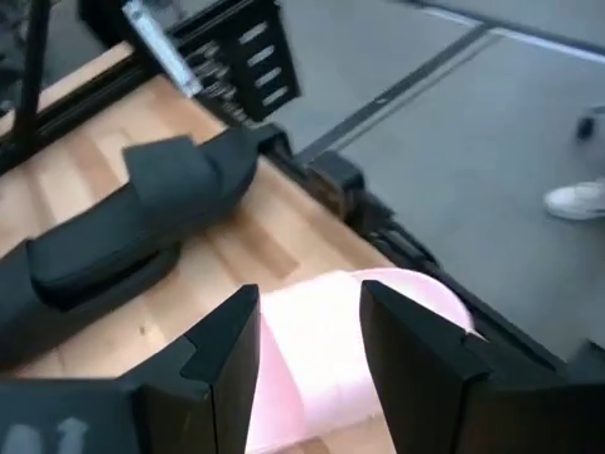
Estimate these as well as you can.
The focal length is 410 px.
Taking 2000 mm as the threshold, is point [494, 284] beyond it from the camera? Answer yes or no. no
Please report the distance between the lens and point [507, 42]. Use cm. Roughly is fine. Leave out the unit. 189
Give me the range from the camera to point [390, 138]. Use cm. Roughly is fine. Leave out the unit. 169
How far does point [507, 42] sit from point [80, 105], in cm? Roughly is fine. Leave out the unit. 191
